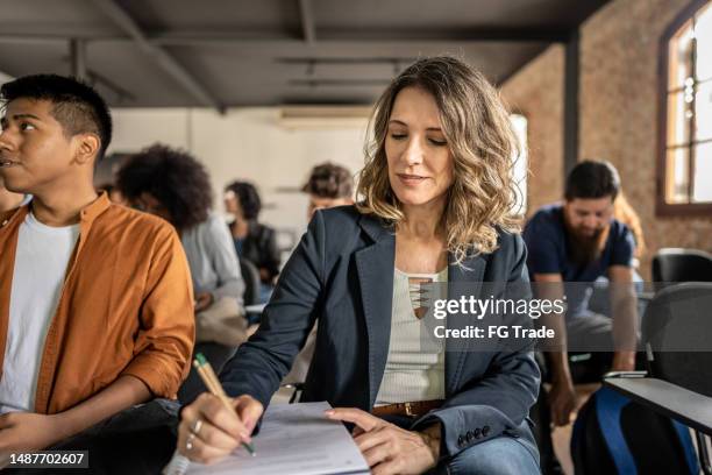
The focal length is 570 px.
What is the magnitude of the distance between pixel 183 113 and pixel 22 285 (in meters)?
9.84

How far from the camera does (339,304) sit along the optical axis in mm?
1248

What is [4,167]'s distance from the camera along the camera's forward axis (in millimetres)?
1353

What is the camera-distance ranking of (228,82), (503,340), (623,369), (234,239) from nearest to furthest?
1. (503,340)
2. (623,369)
3. (234,239)
4. (228,82)

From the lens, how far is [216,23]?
5.82 m

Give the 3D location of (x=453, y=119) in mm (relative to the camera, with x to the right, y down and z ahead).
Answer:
(211, -256, 1244)

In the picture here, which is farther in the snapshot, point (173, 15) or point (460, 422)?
point (173, 15)

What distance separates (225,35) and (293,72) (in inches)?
80.0

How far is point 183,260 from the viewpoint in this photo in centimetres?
144

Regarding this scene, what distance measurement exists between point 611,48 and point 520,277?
4.83 meters

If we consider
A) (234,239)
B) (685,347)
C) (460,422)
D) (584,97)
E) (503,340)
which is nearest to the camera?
(460,422)

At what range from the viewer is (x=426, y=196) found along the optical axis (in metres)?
1.29

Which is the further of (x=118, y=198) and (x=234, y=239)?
(x=234, y=239)

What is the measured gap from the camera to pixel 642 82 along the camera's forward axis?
15.6ft

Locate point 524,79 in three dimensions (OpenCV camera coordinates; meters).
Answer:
(2.31, -2.17, 7.87)

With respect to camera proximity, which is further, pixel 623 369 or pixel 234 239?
pixel 234 239

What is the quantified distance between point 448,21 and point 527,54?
1.83 m

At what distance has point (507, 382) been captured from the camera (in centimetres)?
121

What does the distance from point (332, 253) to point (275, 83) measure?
7815 millimetres

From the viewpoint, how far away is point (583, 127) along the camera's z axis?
599 centimetres

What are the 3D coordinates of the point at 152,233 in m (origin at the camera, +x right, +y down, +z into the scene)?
(-0.50, -0.01, 1.42)

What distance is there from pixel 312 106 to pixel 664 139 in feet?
21.0

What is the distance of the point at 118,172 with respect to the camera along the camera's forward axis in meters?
2.78
